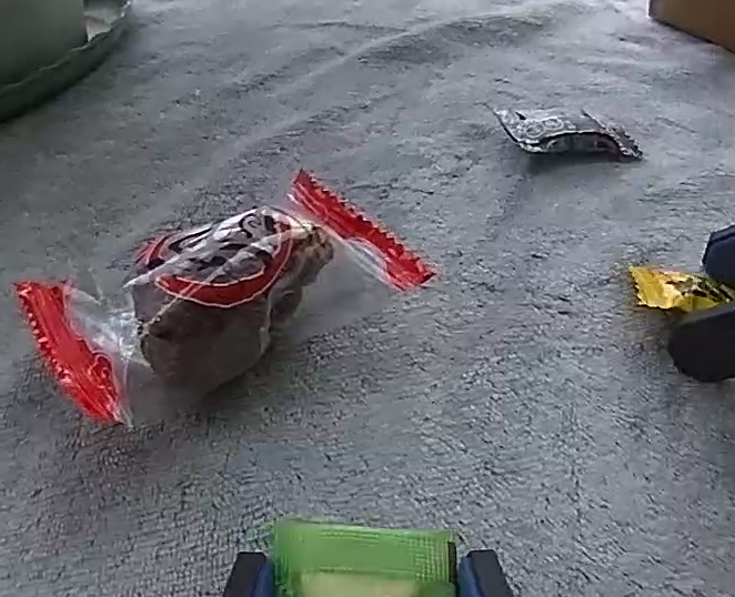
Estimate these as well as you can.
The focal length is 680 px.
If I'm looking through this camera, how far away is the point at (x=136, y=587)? ~4.6 inches.
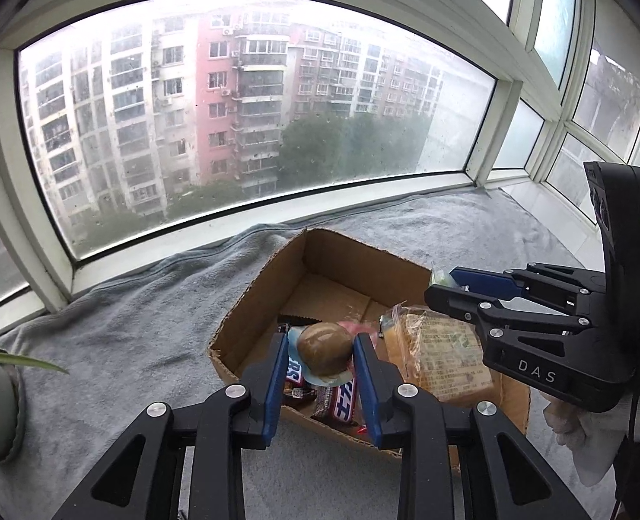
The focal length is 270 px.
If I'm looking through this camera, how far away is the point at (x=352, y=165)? ~16.0 inches.
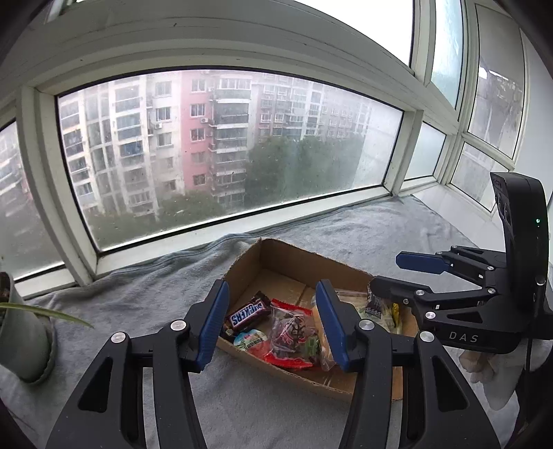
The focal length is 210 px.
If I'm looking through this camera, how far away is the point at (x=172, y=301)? ~10.8 inches.
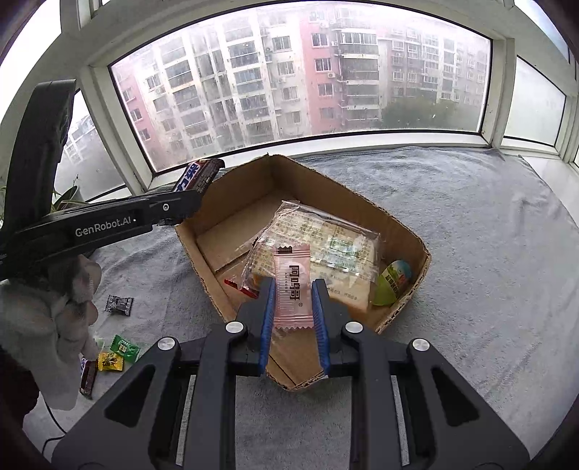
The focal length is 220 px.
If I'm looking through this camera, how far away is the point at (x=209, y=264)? ~10.2 inches.
